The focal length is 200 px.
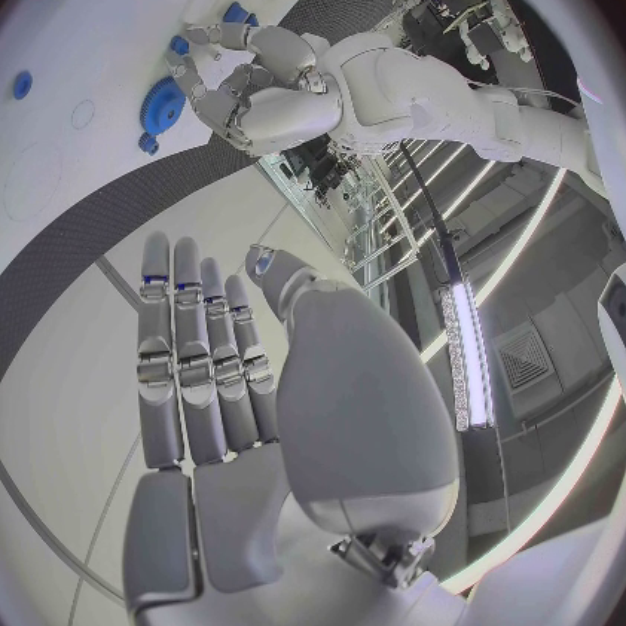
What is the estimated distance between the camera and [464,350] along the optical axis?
51.9 cm

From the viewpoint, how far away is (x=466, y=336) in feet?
1.725

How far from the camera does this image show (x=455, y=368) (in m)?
0.520

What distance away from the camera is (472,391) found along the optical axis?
0.472 metres

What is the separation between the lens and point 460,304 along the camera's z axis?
56.3 centimetres

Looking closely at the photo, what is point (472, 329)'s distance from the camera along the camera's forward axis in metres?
0.519

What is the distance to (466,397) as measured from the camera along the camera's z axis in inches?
18.77

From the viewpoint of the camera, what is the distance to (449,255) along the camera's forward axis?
60.5 cm
